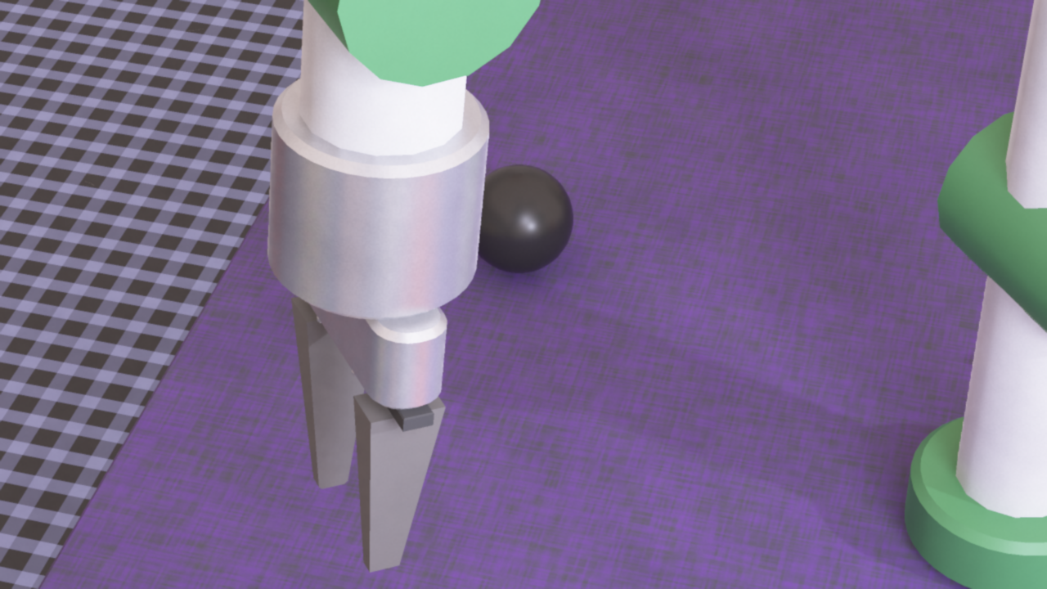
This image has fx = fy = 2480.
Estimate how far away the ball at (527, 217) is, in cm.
128.7
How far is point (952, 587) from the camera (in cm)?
112.8
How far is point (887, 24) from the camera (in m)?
1.498
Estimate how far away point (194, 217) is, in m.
2.579
